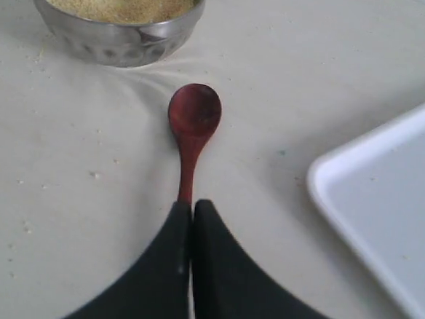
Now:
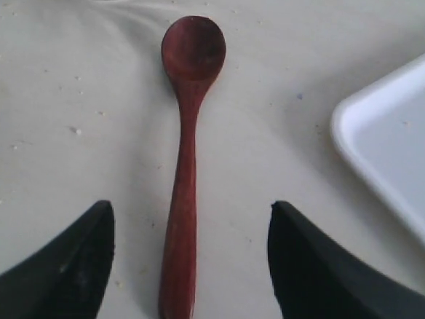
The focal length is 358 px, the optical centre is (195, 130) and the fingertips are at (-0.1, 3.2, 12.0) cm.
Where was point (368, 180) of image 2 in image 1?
[336, 227]
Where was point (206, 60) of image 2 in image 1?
[204, 120]
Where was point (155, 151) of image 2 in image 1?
[158, 195]
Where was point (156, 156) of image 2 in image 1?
[159, 199]
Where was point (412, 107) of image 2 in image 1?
[379, 165]
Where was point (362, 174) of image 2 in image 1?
[331, 221]
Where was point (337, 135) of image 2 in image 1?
[311, 186]
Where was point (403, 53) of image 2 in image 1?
[374, 118]
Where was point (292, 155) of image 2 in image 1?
[273, 203]
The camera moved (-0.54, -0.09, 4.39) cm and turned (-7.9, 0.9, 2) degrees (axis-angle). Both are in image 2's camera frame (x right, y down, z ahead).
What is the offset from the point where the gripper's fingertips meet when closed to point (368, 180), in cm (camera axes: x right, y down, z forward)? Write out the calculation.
In image 1: (336, 227)
Lens distortion: small
Without the rotation = (336, 227) rotated by (7.9, -0.9, -2) degrees = (328, 171)
Shift in x = 328 - 368 = -40 px
Pixels from centre = 328 - 195 = 133 px
Depth = (focal length · move right - pixels from centre · move ahead) / shift = (358 · (-0.54) - 133 · 4.39) / (-40) = (-193.32 - 583.87) / (-40) = -777.19 / (-40) = 19.4 cm
Right of the camera = (x - centre x) · depth / focal length = (368 - 195) · 19.4 / 358 = 9.4 cm
Down from the camera = (y - centre y) · depth / focal length = (180 - 130) · 19.4 / 358 = 2.7 cm
Offset = (right, down, depth) - fingertips = (9.4, 2.7, 19.4) - (-0.1, 3.2, 12.0) = (9.5, -0.5, 7.4) cm
Would the fingertips close on that exact spot? no
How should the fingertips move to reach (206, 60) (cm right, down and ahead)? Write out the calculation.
In image 1: (204, 120)
Lens distortion: small
Without the rotation = (204, 120) rotated by (7.9, -0.9, -2) degrees = (197, 70)
Shift in y = 70 - 60 = 10 px
Pixels from centre = 70 - 130 = -60 px
Depth = (focal length · move down - pixels from centre · move ahead) / shift = (358 · (-0.09) - (-60) · 4.39) / 10 = (-32.22 - (-263.4)) / 10 = 231.18 / 10 = 23.1 cm
Right of the camera = (x - centre x) · depth / focal length = (206 - 195) · 23.1 / 358 = 0.7 cm
Down from the camera = (y - centre y) · depth / focal length = (60 - 130) · 23.1 / 358 = -4.5 cm
Offset = (right, down, depth) - fingertips = (0.7, -4.5, 23.1) - (-0.1, 3.2, 12.0) = (0.8, -7.7, 11.1) cm
Would the fingertips close on that exact spot? no
